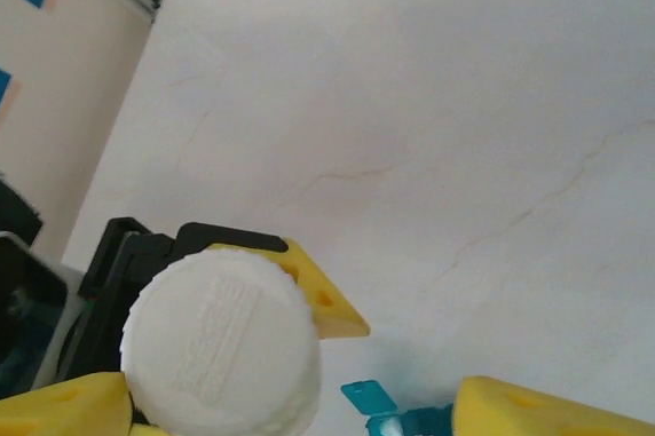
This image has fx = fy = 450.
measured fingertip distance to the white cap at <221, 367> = 0.017 m
